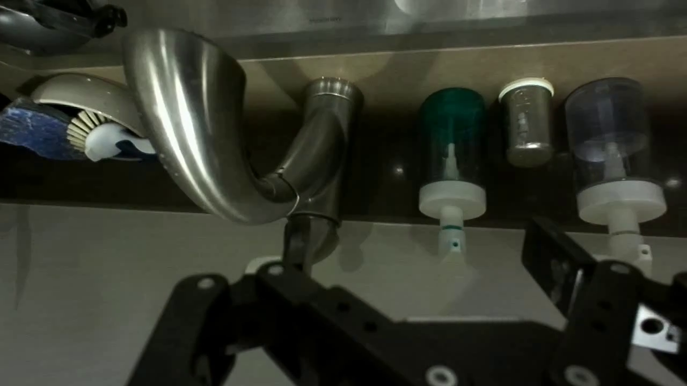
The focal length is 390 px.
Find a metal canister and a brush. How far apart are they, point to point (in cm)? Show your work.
Metal canister: pixel (529, 120), depth ≈ 34.3 cm
Brush: pixel (109, 142), depth ≈ 44.8 cm
Gap in the image plane ≈ 42.9 cm
Depth gap = 44.8 - 34.3 = 10.5 cm
Straight-line distance = √(gap in the image plane² + depth gap²) = √(42.9² + 10.5²) = 44.2 cm
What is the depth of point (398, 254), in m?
0.43
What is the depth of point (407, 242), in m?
0.43
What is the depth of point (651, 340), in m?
0.11
